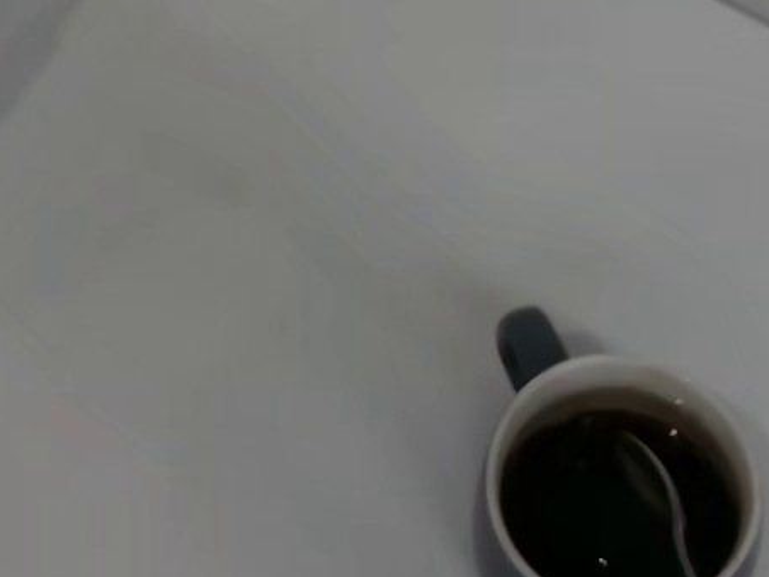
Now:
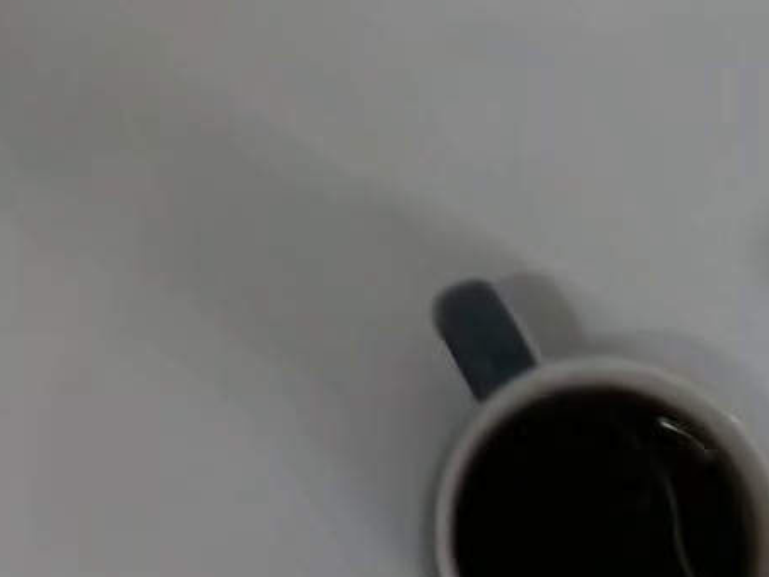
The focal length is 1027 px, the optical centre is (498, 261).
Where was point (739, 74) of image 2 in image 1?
[757, 190]
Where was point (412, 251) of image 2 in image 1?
[483, 307]
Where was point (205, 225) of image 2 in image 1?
[323, 277]
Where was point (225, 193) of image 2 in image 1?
[342, 254]
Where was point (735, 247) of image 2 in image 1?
[747, 322]
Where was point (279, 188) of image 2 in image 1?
[384, 253]
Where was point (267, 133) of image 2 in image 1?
[379, 213]
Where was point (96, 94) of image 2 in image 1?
[252, 177]
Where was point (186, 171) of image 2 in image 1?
[314, 236]
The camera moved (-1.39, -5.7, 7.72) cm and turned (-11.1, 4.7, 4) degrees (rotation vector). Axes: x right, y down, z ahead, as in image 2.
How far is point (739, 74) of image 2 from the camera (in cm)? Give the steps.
Same point in image 1: (757, 190)
Lens distortion: small
Corrected for the turn = (757, 190) rotated by (11.1, -4.7, -4) degrees = (663, -28)
Shift in y = -28 - 74 = -102 px
Pixels from centre = -28 - 261 = -289 px
Depth = (focal length · move down - pixels from centre · move ahead) / shift = (1027 · (-5.7) - (-289) · 7.72) / (-102) = (-5853.9 - (-2231.08)) / (-102) = -3622.82 / (-102) = 35.5 cm
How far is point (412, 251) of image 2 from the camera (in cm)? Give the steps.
Same point in image 1: (483, 307)
Lens distortion: small
Corrected for the turn = (483, 307) rotated by (11.1, -4.7, -4) degrees = (394, 111)
Shift in y = 111 - 251 = -140 px
Pixels from centre = 111 - 261 = -150 px
Depth = (focal length · move down - pixels from centre · move ahead) / shift = (1027 · (-5.7) - (-150) · 7.72) / (-140) = (-5853.9 - (-1158)) / (-140) = -4695.9 / (-140) = 33.5 cm
